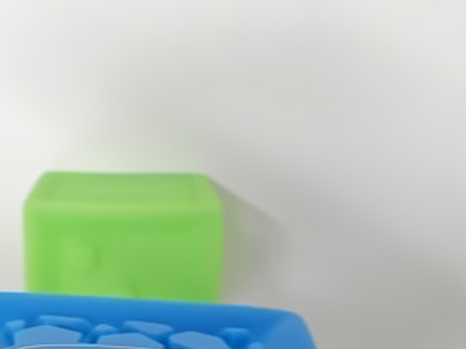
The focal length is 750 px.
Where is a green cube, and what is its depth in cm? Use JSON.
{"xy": [139, 235], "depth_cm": 20.0}
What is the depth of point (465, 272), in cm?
25.6
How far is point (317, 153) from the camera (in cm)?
24.5
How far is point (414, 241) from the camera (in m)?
0.25
